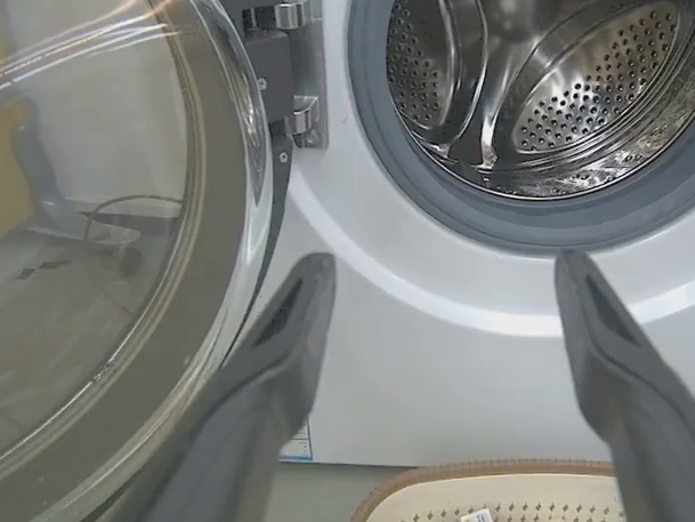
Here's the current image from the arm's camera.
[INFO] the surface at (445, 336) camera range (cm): 53
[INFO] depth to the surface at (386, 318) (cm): 52
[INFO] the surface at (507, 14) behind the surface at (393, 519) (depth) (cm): 23
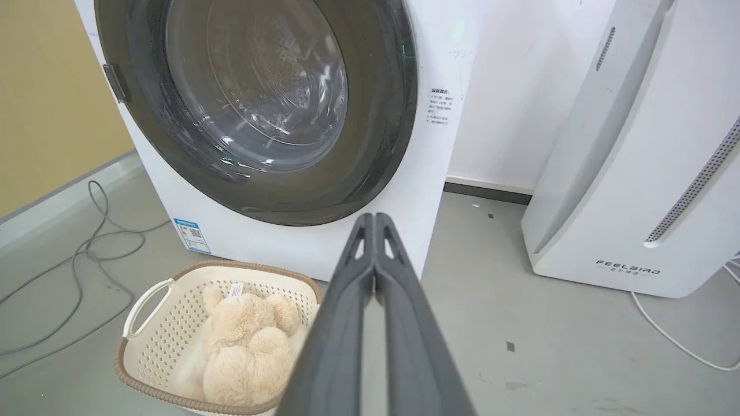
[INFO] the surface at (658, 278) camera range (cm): 64
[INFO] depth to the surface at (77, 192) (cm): 94
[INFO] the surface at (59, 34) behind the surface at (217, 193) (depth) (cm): 25
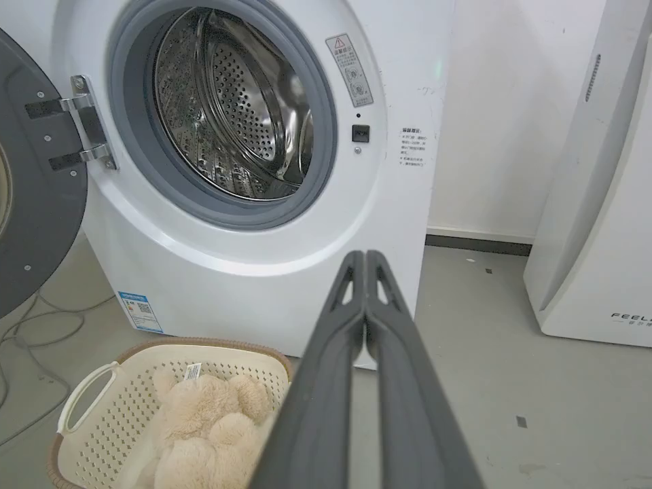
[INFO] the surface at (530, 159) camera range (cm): 81
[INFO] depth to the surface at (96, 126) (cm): 52
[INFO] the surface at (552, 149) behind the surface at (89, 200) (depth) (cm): 19
